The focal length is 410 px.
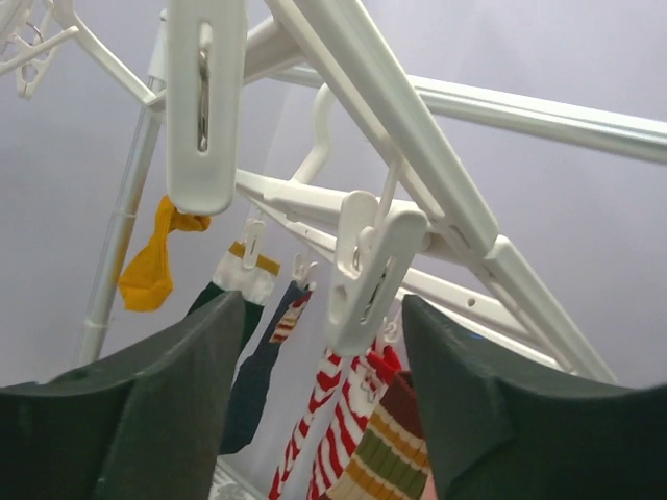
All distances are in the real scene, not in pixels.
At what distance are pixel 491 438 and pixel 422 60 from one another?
53.8 cm

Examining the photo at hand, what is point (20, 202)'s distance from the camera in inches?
15.75

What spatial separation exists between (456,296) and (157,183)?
1.397ft

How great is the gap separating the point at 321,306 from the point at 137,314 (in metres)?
0.26

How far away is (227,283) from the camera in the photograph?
1.441 feet

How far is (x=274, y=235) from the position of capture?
25.77 inches

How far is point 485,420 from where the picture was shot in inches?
2.95

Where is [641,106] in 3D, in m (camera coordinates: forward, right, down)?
(0.414, 0.324, -0.151)

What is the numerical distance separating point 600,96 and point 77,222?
588 millimetres

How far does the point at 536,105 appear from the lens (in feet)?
0.75

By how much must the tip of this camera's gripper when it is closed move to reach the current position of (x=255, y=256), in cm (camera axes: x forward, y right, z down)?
(29.7, -7.4, -1.5)

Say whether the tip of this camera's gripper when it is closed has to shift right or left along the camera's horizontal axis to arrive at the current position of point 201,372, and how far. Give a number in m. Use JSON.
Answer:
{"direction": "left", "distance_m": 0.030}

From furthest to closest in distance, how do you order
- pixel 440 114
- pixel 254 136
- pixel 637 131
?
pixel 254 136 > pixel 440 114 > pixel 637 131

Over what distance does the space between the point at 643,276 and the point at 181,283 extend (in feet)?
1.92

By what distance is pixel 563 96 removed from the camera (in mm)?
449

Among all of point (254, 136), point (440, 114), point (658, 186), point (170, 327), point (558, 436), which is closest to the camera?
point (558, 436)

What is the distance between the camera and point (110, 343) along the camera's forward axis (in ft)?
1.82

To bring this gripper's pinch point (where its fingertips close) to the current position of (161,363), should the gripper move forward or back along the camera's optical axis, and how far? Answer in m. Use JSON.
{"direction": "back", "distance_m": 0.066}

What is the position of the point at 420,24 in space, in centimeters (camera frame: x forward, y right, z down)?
(52.5, 12.3, -29.7)

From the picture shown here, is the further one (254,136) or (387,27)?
(254,136)

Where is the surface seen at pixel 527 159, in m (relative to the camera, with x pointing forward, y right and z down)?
(0.462, 0.231, -0.107)

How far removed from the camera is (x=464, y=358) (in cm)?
8.7

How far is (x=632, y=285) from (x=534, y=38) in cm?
29.5

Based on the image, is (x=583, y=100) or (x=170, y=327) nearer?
(x=170, y=327)

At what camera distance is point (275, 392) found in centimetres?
64.5

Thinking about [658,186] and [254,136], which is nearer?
[658,186]

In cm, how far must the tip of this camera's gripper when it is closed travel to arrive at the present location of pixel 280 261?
50.2
